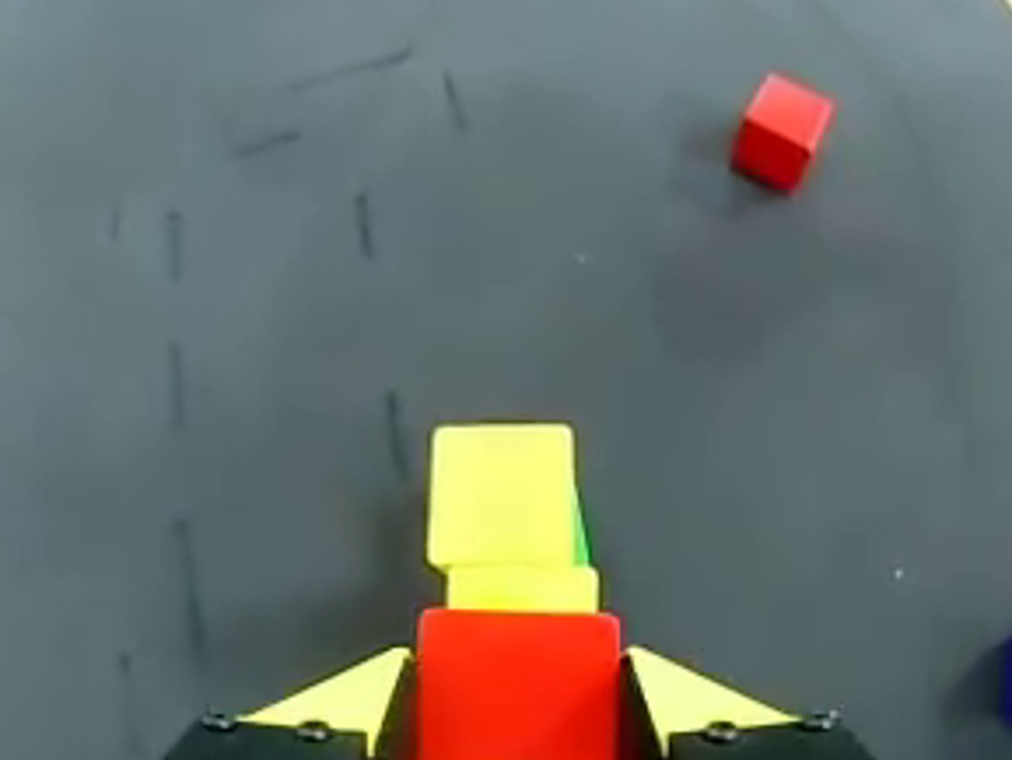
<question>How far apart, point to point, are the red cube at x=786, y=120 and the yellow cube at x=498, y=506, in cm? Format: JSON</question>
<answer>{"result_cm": 19.9}</answer>
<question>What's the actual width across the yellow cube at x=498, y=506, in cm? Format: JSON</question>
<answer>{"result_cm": 2.9}</answer>
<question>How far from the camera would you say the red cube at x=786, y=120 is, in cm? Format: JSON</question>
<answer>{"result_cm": 26.0}</answer>
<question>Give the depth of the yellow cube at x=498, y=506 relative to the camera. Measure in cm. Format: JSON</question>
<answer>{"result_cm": 15.2}</answer>
